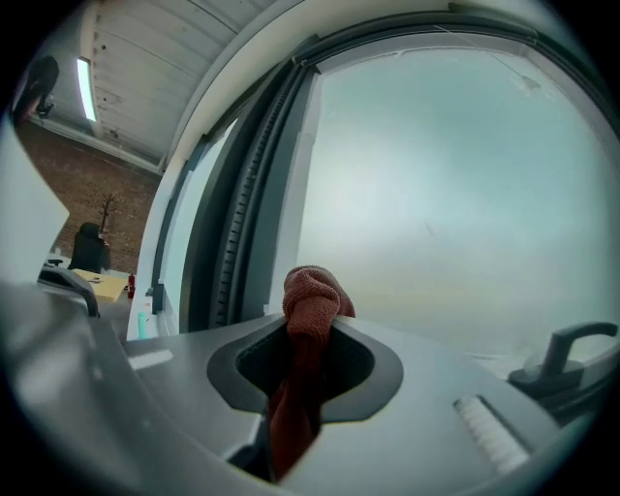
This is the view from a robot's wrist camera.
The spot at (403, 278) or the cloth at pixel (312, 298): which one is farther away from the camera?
The spot at (403, 278) is farther.
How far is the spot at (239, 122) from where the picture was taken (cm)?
Close to 23.8 cm.
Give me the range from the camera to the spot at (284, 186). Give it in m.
The spot at (284, 186) sits about 0.258 m away.
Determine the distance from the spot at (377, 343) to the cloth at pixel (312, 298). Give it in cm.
Straight line: 4.4 cm.
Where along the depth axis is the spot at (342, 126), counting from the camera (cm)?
Roughly 23.1 cm from the viewpoint.
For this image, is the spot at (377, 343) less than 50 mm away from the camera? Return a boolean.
False
